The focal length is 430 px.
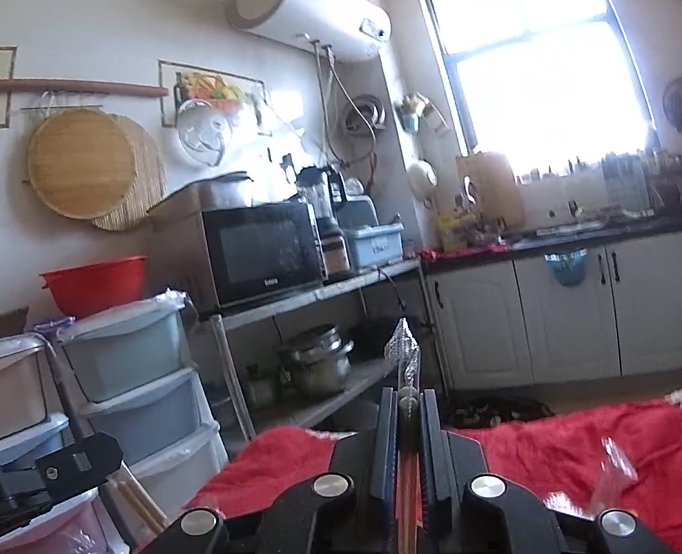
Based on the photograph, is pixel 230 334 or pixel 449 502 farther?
pixel 230 334

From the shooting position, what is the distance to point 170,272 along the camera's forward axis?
45.84 inches

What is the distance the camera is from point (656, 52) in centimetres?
156.3

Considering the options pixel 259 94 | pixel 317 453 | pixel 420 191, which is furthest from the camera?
pixel 420 191

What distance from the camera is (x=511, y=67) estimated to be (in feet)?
7.082

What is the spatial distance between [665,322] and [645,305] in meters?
0.121

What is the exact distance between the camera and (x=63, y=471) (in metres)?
0.134

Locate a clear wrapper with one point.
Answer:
(408, 351)

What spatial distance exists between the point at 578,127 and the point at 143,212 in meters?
2.153

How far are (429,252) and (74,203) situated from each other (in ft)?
4.945

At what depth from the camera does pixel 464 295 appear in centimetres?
186.1

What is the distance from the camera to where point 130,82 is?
4.166 feet

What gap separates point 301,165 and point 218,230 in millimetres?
970

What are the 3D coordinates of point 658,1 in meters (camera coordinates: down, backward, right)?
(-1.601, -1.475, 1.665)

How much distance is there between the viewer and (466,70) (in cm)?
232.7

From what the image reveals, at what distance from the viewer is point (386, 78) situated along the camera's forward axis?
218.9 cm

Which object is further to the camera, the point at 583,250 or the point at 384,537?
the point at 583,250

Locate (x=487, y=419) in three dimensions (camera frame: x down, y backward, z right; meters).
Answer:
(0.623, -1.700, 0.630)
